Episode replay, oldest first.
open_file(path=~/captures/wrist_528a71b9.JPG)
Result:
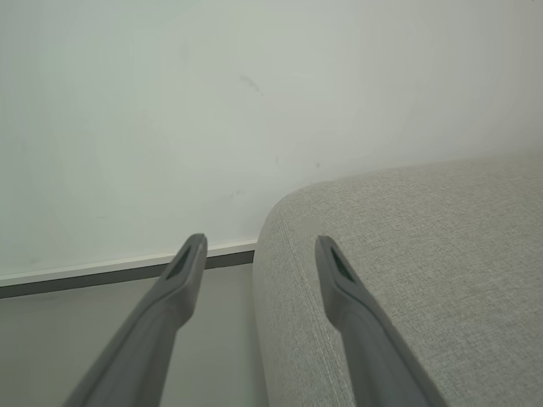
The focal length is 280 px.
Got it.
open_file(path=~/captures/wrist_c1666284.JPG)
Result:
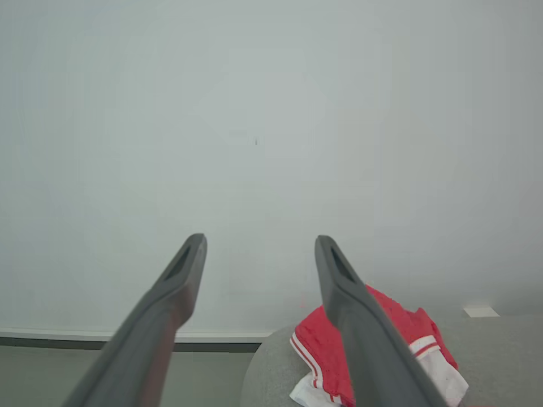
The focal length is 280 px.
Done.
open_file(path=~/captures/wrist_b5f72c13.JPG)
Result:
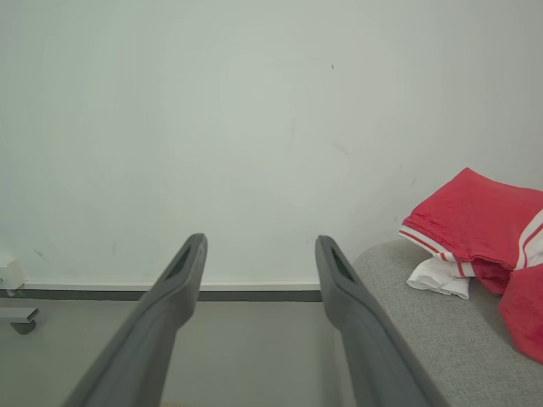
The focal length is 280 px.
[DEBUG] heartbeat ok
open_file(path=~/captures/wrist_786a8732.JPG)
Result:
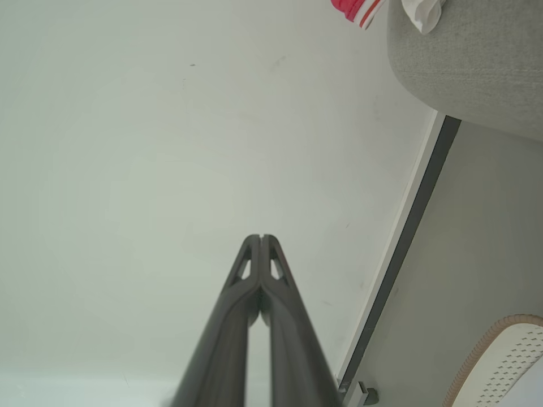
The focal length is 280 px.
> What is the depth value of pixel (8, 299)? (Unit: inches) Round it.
It's 28 inches away.
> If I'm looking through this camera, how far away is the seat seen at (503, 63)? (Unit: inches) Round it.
The depth is 8 inches.
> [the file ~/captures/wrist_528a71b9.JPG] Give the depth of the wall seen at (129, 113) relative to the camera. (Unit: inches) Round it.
Estimated at 19 inches.
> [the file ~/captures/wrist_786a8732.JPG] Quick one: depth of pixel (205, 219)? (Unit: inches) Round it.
It's about 27 inches away.
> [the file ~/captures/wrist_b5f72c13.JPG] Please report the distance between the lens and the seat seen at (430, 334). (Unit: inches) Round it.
11 inches or so.
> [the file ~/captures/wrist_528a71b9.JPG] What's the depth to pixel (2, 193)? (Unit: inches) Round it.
Roughly 20 inches from the viewpoint.
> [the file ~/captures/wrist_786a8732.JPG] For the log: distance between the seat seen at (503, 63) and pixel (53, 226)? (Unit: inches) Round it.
33 inches
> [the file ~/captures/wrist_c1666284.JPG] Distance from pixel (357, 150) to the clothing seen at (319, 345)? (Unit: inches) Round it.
That's roughly 14 inches.
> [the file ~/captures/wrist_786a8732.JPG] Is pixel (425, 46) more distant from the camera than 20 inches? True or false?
false
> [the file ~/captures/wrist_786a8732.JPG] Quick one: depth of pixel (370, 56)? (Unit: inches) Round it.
It's 22 inches away.
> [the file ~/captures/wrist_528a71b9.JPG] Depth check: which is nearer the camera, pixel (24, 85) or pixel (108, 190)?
The closer one is pixel (24, 85).
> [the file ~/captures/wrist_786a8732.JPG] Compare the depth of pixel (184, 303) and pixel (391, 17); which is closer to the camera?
Pixel (391, 17) is closest.
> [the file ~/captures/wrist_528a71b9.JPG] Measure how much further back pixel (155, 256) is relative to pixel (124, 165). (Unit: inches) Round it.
It's 4 inches deeper.
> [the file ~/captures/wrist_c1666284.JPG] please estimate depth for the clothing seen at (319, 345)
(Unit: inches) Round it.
13 inches from the camera.
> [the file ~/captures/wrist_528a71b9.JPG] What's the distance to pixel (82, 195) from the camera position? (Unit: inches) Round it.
22 inches.
